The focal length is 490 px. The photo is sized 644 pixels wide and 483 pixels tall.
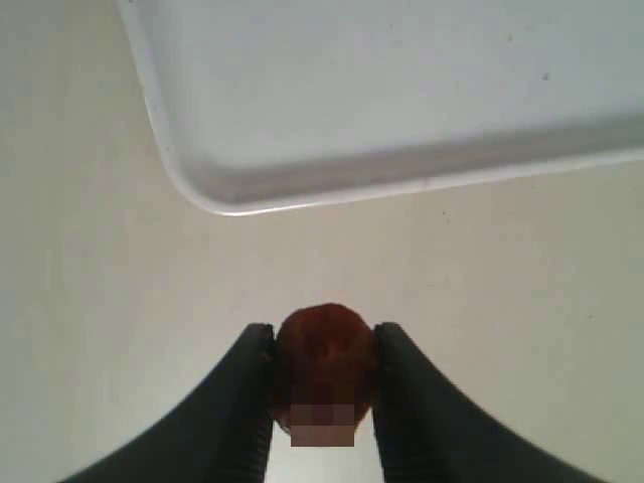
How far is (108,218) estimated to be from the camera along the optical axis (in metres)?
0.237

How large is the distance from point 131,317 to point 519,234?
20.5 centimetres

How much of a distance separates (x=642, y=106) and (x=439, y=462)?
22.8 centimetres

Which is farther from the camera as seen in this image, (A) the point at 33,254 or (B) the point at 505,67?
(A) the point at 33,254

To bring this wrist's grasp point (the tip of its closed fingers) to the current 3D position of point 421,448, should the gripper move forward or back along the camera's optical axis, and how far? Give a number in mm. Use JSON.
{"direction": "back", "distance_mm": 47}

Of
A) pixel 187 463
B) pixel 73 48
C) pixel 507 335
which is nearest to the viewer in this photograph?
pixel 187 463

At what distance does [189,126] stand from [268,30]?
0.054 metres

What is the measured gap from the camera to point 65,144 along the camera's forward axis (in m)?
0.221

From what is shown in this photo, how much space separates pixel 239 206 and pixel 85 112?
0.254 ft

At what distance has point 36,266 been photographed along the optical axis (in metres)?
0.245

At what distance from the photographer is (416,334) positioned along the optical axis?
27.6 cm

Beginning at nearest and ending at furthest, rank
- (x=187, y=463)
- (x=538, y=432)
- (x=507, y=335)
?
(x=187, y=463), (x=507, y=335), (x=538, y=432)

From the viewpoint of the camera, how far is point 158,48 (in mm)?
206

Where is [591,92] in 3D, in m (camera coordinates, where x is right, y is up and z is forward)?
(0.122, 0.058, 0.226)

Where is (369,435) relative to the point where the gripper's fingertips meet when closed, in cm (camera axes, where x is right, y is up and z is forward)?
(2.9, -9.6, 18.3)

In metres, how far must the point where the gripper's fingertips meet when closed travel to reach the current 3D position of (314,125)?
0.130

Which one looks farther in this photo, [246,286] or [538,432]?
[538,432]

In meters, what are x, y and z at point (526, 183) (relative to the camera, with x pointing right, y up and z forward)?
(0.101, 0.018, 0.244)

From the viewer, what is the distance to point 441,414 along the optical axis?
0.078 metres

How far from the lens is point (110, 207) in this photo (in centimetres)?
23.5

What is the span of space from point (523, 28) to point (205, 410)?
0.203 metres

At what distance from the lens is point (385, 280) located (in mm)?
261

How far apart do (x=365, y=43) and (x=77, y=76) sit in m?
0.122

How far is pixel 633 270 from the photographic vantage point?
0.880 feet

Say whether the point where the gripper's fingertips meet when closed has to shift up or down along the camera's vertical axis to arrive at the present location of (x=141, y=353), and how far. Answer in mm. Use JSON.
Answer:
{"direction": "down", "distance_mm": 38}

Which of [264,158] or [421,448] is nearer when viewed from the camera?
[421,448]

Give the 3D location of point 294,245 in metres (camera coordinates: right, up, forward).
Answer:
(-0.013, -0.012, 0.249)
